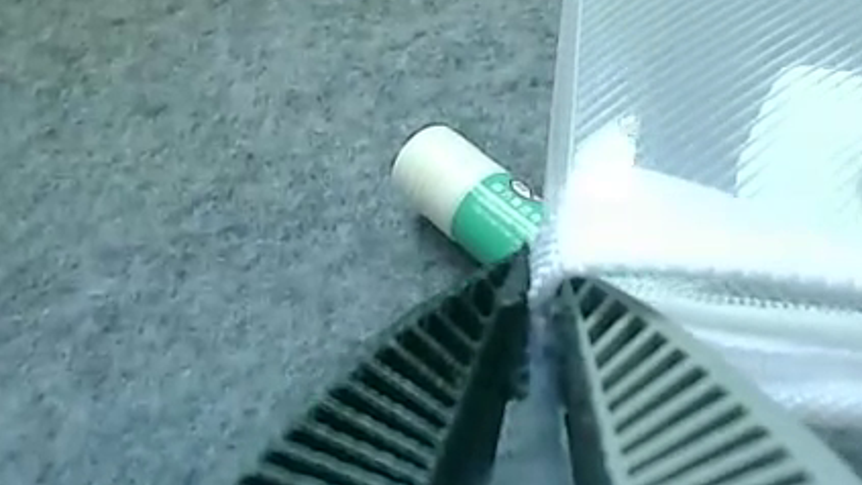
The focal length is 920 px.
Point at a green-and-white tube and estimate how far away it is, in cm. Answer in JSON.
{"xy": [447, 178], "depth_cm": 20.4}
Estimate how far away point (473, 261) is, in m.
0.212
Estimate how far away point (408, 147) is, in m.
0.209
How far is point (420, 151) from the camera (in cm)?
20.8
